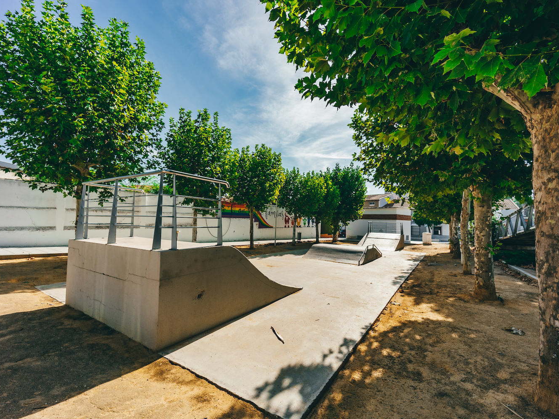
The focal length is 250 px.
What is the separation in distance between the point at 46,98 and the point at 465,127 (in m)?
11.1

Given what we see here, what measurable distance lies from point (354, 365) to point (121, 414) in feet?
9.04

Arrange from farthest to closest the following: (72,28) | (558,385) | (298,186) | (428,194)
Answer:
(298,186), (72,28), (428,194), (558,385)

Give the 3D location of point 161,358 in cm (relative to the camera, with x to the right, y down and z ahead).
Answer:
(-164, 206, 341)

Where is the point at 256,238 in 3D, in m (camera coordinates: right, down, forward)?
(-2.22, 2.84, 24.03)

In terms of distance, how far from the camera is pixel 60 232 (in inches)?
553

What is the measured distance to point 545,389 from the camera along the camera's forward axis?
253cm

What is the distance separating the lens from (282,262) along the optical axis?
1136cm

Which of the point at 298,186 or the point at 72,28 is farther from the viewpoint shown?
the point at 298,186

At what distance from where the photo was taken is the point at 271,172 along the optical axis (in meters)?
17.3

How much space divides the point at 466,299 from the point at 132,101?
519 inches

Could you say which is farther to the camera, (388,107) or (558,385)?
(388,107)

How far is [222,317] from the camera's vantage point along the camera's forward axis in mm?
4477

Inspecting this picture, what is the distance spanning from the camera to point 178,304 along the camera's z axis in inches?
147

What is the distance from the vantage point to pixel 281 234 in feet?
87.2

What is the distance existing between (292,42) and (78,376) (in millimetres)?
5194

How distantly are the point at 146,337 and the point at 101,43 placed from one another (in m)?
10.9

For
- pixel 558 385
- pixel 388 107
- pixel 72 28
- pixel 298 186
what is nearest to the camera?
pixel 558 385

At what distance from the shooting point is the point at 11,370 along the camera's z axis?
2922 mm

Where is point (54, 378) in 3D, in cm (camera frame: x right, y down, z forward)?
(-259, 195, 285)

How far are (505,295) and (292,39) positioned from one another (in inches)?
337

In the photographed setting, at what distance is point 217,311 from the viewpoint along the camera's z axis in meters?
4.37
